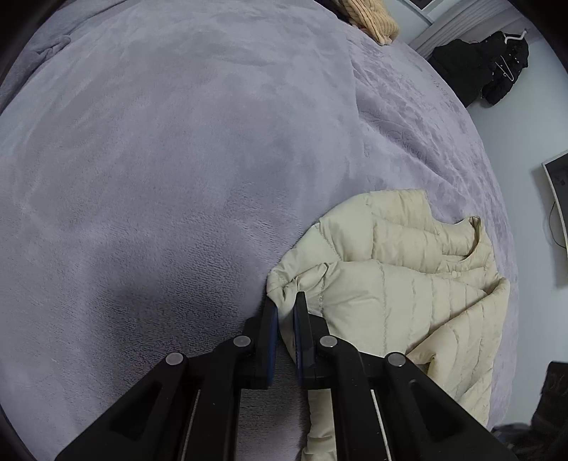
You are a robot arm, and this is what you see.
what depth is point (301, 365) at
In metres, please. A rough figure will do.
0.07
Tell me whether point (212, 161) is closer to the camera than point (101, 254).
No
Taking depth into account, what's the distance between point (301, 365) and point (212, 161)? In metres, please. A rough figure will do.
0.11
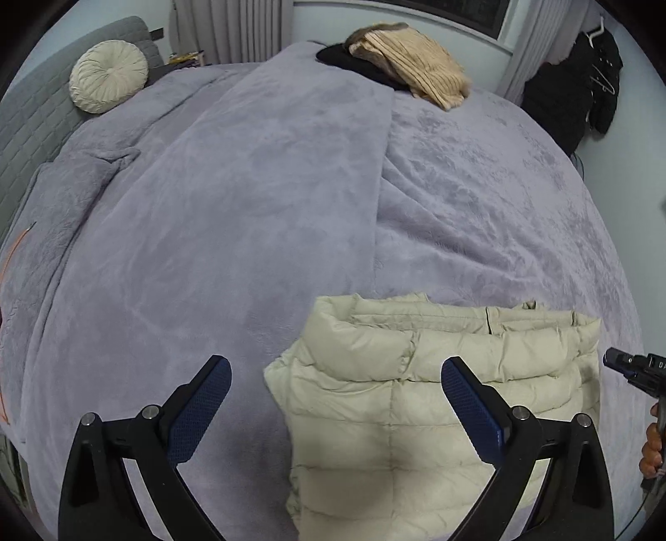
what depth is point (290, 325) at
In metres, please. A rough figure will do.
0.26
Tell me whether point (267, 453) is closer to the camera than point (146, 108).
Yes
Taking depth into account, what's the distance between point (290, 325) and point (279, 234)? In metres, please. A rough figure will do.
0.11
